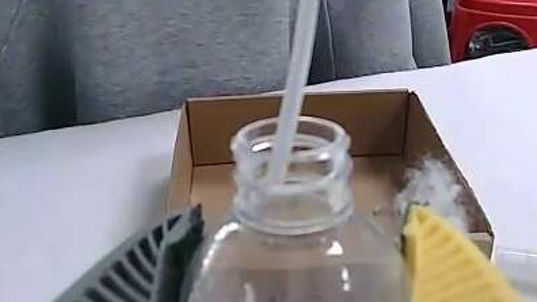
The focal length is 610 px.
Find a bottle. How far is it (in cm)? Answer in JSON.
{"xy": [297, 298], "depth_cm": 10.4}
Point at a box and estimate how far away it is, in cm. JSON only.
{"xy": [393, 134], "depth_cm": 45.0}
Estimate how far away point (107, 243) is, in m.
0.370
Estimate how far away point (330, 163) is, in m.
0.113
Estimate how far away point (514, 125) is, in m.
0.469
